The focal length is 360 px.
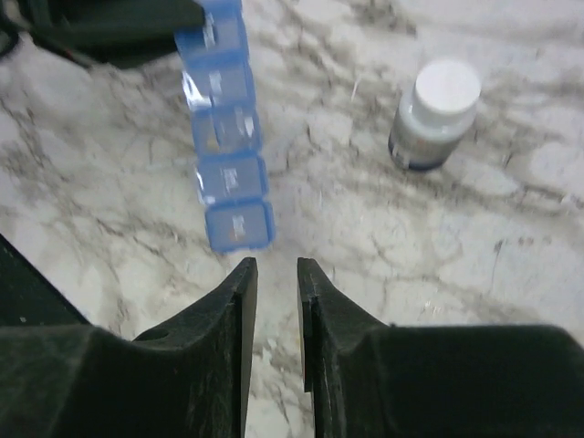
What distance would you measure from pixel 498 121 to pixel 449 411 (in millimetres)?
325

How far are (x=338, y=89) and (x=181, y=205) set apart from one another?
0.568 feet

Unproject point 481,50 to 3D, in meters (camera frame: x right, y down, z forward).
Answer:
(0.166, -0.151, 0.315)

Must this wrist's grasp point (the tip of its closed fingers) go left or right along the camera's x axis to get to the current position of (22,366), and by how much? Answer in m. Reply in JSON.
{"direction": "left", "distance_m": 0.018}

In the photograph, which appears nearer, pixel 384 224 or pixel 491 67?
pixel 384 224

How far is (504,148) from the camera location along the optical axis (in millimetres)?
291

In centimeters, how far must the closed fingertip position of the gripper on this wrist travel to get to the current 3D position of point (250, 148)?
8.6

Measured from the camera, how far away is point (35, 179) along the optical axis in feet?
1.106

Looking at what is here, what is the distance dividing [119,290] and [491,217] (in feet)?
1.010

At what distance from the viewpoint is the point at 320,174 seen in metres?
0.304

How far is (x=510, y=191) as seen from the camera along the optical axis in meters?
0.283

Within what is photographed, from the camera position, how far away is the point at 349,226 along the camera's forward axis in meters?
0.291

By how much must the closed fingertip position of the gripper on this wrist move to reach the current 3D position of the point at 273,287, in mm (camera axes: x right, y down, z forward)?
(-9, 35, 137)

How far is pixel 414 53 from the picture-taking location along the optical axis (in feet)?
1.056

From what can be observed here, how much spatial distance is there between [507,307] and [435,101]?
16.1 cm

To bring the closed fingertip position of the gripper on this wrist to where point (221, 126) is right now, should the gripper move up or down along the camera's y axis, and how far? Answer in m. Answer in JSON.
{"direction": "up", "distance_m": 0.073}

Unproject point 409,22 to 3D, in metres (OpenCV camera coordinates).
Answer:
(0.107, -0.184, 0.331)

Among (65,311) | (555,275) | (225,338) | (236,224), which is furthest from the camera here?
(65,311)

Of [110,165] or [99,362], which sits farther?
[110,165]

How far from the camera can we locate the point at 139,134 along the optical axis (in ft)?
1.099

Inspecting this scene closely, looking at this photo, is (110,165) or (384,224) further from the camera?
(110,165)

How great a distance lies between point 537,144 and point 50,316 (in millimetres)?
430

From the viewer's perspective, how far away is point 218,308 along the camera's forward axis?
91 mm

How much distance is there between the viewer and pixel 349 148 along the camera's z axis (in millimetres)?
307

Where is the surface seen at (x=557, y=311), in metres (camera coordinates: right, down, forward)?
(0.192, 0.066, 0.258)

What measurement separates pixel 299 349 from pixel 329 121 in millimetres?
191

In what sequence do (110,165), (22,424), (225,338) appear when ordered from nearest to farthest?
(22,424), (225,338), (110,165)
